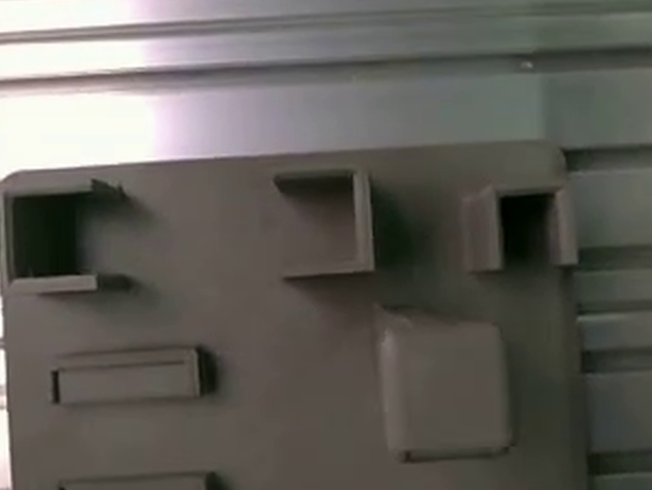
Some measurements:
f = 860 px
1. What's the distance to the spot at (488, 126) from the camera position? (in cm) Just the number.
33.5
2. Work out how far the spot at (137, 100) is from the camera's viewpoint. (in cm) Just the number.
33.6
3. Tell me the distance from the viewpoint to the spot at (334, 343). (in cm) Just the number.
32.5
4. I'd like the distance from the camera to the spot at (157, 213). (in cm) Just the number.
32.7
